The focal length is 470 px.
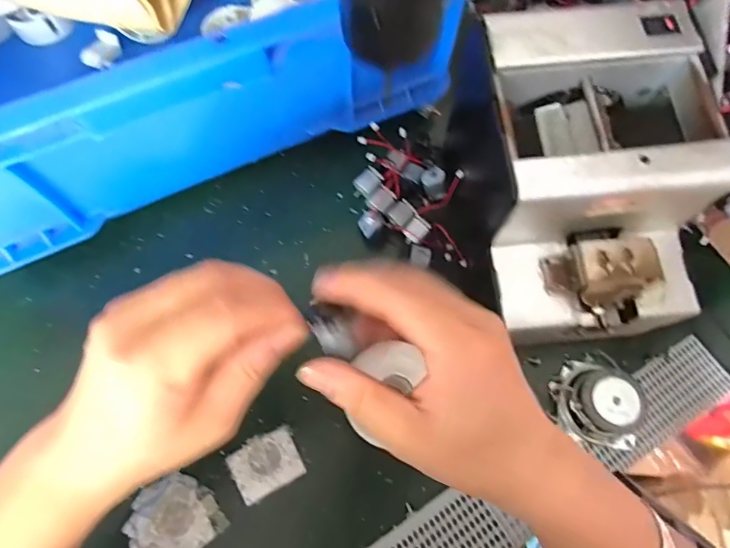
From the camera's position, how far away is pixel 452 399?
17.7cm

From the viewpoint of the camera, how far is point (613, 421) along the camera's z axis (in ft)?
1.03

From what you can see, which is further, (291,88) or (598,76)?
(291,88)

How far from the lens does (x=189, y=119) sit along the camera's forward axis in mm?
294

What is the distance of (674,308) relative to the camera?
0.946ft

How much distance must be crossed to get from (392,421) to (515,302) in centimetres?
13.8

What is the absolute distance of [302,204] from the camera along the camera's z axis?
1.304 ft

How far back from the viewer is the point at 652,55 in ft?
0.87

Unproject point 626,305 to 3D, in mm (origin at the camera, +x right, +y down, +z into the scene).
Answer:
(163, 20, 290)

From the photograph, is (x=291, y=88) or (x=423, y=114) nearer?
(x=291, y=88)

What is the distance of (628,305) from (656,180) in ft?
0.27

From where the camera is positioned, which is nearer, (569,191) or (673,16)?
(569,191)

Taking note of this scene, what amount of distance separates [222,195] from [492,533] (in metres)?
0.33

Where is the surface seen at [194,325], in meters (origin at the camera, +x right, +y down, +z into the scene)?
(-0.061, 0.018, 0.166)

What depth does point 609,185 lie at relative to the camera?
243 mm

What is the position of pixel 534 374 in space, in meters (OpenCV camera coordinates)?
(0.130, 0.077, 0.357)

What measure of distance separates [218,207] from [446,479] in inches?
11.59

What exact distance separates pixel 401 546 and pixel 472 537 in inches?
1.91

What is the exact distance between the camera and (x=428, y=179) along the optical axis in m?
0.38

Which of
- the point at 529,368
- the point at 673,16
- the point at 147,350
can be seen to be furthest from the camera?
the point at 529,368

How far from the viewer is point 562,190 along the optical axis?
246 mm

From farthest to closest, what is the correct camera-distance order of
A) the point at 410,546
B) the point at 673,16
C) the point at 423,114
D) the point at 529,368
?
the point at 423,114, the point at 529,368, the point at 410,546, the point at 673,16

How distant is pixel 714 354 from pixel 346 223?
31.0 cm
